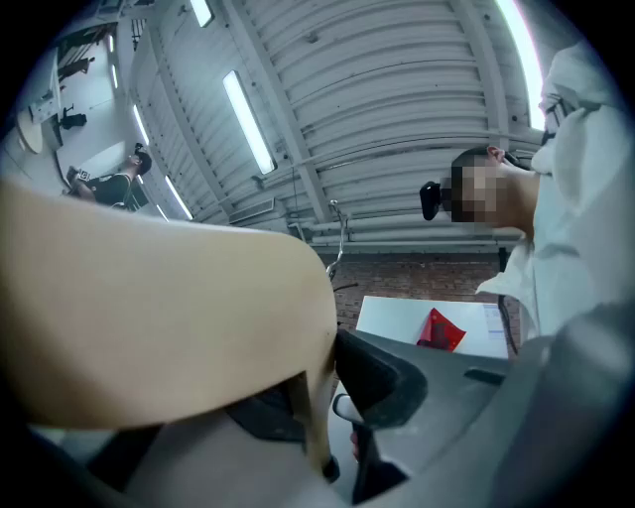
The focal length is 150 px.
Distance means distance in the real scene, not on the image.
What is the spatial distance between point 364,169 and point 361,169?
0.034 meters

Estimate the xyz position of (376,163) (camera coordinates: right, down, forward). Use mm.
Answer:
(593, -979, 1367)

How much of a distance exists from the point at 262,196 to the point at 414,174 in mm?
2158

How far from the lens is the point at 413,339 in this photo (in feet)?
1.296

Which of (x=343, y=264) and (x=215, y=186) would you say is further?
(x=215, y=186)

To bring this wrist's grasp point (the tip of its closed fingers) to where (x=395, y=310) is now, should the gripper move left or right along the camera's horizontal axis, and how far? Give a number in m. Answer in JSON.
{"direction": "right", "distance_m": 0.268}

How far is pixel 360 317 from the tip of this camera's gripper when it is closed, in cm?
48.2

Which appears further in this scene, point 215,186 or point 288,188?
point 215,186

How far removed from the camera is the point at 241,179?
2.166 meters

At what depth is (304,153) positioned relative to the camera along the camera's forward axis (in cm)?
145.9

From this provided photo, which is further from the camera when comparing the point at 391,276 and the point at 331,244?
the point at 331,244

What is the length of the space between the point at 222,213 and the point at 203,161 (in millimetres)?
1206

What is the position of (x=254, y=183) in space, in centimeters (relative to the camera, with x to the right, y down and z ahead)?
(-79.0, -88.9, 162.1)

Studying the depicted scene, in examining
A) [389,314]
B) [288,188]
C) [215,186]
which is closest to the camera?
[389,314]

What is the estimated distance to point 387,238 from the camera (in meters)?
1.450

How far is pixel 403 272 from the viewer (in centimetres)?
134.5

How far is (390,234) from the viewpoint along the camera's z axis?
141.8 cm

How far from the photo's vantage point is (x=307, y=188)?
65.72 inches

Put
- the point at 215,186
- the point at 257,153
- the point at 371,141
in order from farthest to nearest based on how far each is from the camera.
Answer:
the point at 215,186, the point at 257,153, the point at 371,141

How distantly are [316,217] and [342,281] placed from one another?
0.924m

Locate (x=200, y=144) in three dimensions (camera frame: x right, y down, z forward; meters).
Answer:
(-2.161, -2.042, 1.909)

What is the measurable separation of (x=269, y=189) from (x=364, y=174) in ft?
4.650

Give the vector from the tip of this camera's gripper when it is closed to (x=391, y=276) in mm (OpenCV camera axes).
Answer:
(685, 140, 1255)

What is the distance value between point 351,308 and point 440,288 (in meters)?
0.794

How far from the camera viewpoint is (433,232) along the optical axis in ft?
3.981

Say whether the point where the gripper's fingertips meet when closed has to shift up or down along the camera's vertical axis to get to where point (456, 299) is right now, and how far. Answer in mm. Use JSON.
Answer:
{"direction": "down", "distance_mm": 292}

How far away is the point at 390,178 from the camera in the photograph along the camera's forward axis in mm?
1413
